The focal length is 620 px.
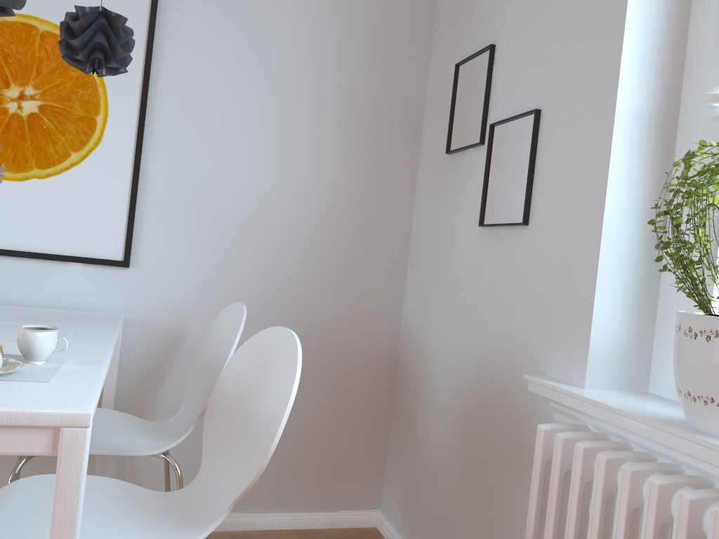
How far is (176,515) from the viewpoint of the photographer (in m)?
1.36

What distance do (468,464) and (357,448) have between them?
659 millimetres

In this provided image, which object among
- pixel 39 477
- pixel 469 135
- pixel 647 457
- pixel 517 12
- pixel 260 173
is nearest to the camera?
pixel 647 457

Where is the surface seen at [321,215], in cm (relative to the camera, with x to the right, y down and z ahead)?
(-7, -18, 238)

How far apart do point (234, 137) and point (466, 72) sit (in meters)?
0.85

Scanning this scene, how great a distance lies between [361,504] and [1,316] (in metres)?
1.49

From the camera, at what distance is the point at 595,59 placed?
60.0 inches

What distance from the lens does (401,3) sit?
7.99 ft

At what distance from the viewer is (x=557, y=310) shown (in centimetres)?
156

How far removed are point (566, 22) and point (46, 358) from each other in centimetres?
150

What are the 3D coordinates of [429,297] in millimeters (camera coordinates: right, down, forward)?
(323, 129, 2269)

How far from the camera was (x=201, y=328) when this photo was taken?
226 centimetres

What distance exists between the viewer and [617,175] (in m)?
1.44

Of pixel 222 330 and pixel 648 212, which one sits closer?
pixel 648 212

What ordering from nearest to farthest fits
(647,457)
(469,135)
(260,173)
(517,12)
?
1. (647,457)
2. (517,12)
3. (469,135)
4. (260,173)

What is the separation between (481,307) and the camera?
6.28ft

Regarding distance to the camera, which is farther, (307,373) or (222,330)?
(307,373)

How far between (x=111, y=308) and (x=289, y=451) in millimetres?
850

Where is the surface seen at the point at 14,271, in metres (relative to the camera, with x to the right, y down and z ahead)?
(-1.09, 0.03, 2.07)

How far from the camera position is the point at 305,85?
234cm

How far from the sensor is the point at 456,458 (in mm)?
1963

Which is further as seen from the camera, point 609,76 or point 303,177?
point 303,177

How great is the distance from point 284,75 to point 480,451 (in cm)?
148
